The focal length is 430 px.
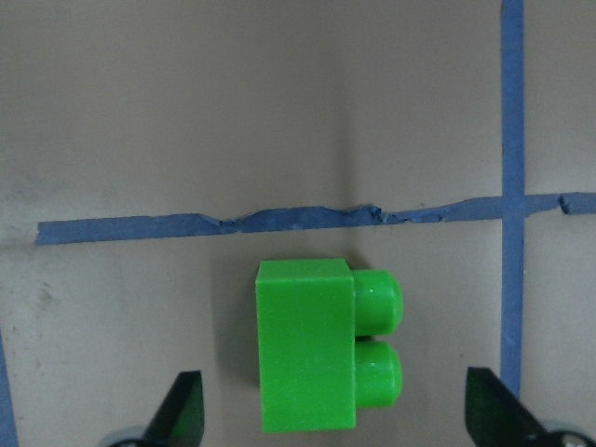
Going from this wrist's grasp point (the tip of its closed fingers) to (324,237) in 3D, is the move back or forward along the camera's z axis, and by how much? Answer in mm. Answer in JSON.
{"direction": "forward", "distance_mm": 33}

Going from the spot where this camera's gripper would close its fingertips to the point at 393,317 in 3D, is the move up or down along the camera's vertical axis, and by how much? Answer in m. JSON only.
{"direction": "up", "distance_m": 0.020}

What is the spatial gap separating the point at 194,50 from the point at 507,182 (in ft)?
0.482

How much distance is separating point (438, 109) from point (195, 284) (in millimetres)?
132

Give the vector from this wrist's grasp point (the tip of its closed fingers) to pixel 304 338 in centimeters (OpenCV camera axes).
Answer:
(-1.0, -1.4, 0.6)

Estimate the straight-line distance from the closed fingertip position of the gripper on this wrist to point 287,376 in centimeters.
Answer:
1.9

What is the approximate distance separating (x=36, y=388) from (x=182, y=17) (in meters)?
0.180

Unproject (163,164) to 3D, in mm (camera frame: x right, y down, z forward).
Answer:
(-59, -26, 187)

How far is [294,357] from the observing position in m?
0.167

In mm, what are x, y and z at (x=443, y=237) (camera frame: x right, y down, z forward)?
(64, 6, 194)

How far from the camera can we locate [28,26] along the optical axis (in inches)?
7.03

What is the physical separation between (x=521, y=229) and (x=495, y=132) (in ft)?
0.147

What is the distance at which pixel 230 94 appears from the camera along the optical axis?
0.184 meters

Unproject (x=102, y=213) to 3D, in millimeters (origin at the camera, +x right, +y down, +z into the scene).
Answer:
(-86, -4, 190)

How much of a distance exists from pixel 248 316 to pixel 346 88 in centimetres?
11.0

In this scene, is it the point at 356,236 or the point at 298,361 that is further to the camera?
the point at 356,236

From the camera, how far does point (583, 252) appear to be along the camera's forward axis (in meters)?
0.196

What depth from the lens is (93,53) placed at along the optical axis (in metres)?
0.181

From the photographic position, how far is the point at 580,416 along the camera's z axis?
0.682ft

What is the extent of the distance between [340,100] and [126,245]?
0.372ft

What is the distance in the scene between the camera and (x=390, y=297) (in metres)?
0.173

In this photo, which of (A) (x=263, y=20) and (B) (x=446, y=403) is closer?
(A) (x=263, y=20)

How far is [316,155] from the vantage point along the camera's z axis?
0.188m

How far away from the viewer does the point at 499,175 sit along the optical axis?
0.191 meters

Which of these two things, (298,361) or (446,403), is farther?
(446,403)
